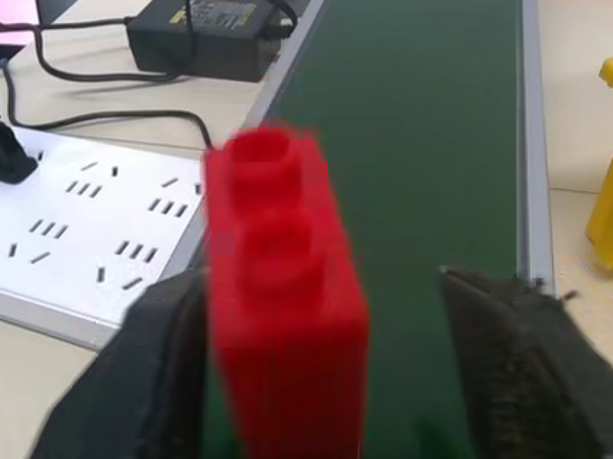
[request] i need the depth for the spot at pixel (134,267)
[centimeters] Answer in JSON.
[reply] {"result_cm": 22.4}
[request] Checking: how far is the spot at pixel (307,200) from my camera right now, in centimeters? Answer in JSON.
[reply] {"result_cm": 8.9}
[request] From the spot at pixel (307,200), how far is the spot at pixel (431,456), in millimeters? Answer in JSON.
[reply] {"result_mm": 54}
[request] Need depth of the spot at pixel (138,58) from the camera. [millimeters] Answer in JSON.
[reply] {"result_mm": 377}
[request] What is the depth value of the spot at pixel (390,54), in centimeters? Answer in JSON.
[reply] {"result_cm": 22.5}
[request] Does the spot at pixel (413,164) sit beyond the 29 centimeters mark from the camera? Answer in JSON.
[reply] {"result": false}
